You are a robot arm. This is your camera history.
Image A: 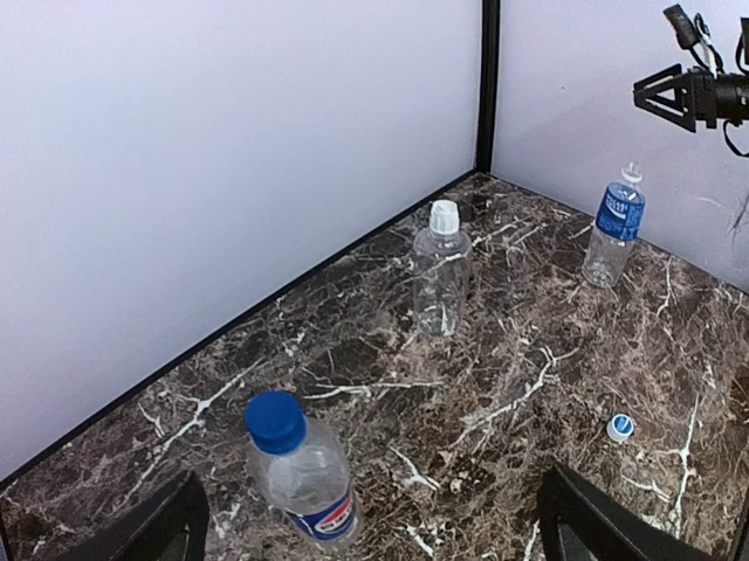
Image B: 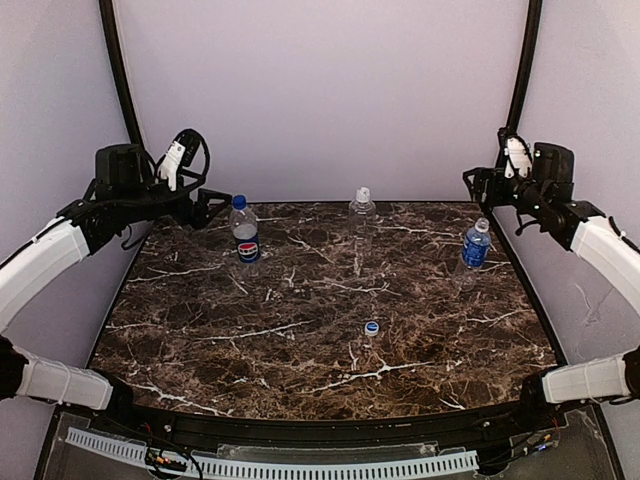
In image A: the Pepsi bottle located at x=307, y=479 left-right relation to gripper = left
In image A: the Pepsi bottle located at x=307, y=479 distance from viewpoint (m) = 0.217
